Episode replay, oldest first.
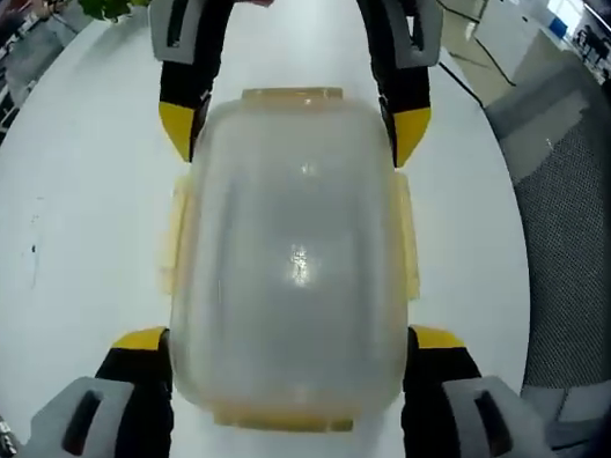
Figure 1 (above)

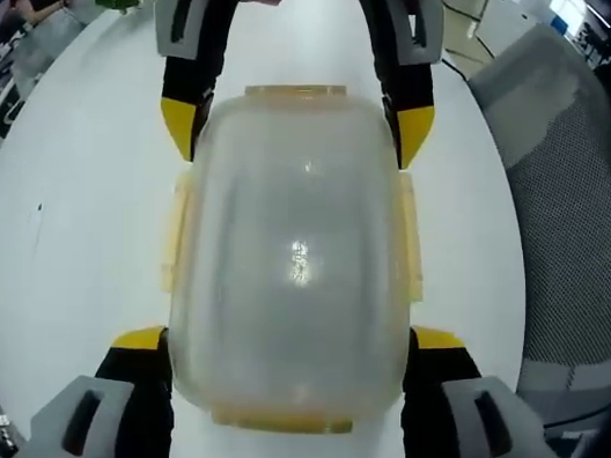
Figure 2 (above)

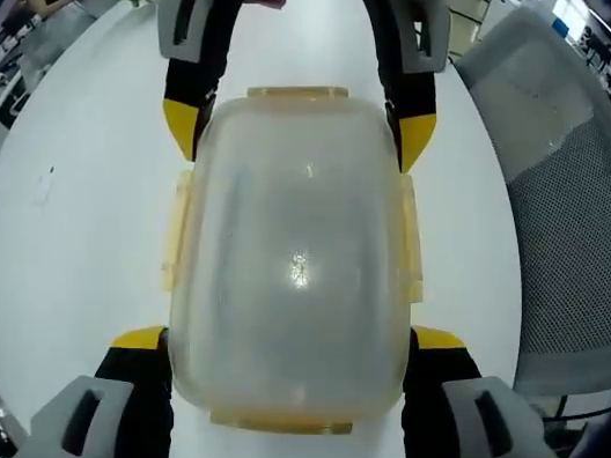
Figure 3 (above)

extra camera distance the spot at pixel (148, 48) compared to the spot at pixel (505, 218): 115 mm
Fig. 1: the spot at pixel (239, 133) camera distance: 128 mm
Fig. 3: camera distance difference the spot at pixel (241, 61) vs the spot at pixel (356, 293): 148 mm
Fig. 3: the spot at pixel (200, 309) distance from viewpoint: 103 mm
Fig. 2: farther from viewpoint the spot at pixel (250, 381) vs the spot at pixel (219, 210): the spot at pixel (219, 210)
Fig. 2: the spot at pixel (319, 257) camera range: 109 mm
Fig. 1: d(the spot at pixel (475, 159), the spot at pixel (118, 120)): 425 mm
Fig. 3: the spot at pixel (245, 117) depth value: 134 mm
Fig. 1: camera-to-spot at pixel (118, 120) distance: 230 mm
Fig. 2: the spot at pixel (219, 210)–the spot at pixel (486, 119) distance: 346 mm
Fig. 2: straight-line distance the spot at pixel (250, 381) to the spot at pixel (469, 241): 187 mm
